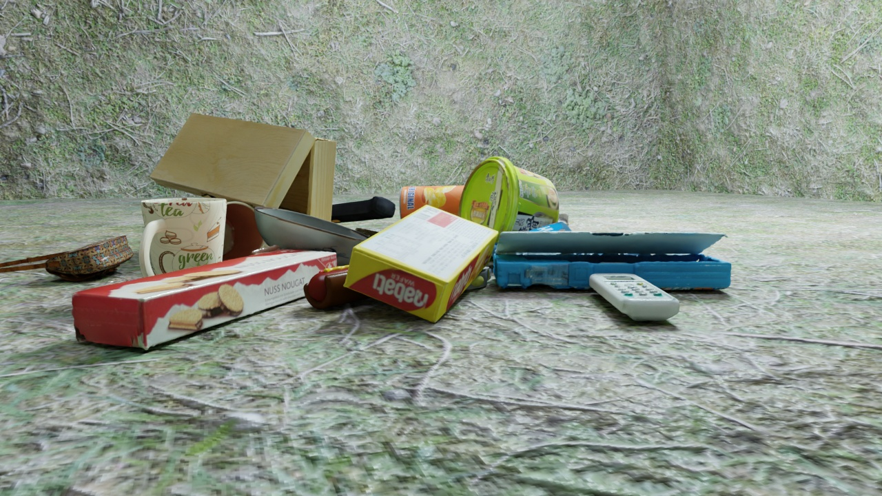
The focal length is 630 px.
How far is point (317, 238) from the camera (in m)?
0.748
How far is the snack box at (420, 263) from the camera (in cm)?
62.8
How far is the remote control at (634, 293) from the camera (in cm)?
59.1
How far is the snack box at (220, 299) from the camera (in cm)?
58.5
